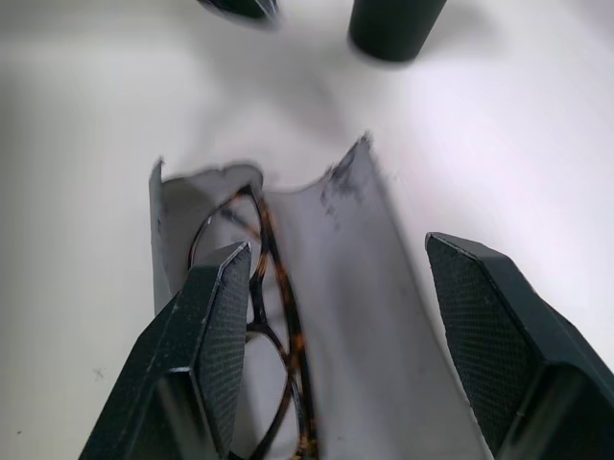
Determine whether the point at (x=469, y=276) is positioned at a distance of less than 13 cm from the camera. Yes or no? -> yes
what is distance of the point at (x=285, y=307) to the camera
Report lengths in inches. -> About 7.1 in.
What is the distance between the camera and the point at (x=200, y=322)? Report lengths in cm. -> 6.6 cm from the camera.
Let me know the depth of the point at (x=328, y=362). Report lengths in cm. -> It's about 17.1 cm away.
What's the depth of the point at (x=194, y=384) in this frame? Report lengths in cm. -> Somewhere near 6.0 cm.
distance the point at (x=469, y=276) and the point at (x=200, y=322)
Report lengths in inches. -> 2.1 in
